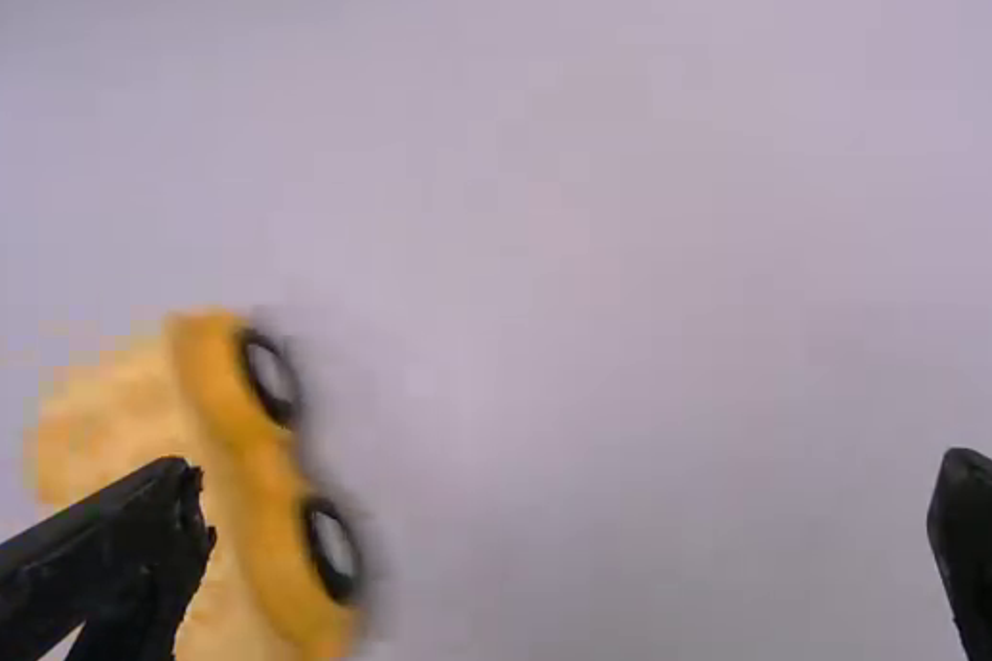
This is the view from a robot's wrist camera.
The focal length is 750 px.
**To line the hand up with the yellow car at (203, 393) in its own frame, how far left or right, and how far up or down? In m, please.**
0.088m to the left and 0.044m down

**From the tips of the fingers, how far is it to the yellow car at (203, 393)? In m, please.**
0.124m

